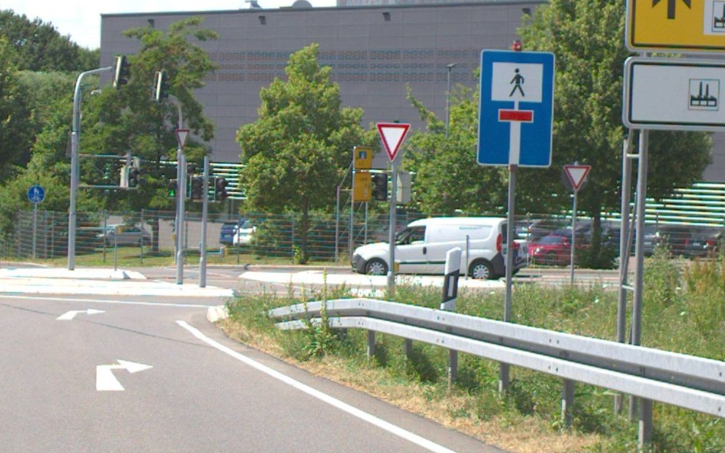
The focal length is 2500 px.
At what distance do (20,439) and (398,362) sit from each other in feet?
27.9

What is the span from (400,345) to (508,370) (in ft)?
13.4

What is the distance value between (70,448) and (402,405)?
472cm

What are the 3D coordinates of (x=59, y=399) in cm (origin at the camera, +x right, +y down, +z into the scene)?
(-262, 149, 2156)

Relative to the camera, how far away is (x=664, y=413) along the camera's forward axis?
1564 centimetres

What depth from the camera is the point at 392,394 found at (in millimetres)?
22324

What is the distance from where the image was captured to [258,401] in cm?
2142

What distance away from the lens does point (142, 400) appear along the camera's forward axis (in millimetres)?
21395

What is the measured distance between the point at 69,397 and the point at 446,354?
385 centimetres

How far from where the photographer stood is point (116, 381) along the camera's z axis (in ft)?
77.7

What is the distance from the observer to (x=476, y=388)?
21589mm

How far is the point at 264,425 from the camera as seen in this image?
62.0 feet

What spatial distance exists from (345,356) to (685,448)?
1151cm

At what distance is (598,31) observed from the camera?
80066mm

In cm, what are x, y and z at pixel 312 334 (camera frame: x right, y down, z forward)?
(-56, 119, 2786)

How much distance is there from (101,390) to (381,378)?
9.60 ft

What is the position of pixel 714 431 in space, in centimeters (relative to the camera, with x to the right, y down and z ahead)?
(218, 126, 1554)

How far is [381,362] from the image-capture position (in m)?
25.4
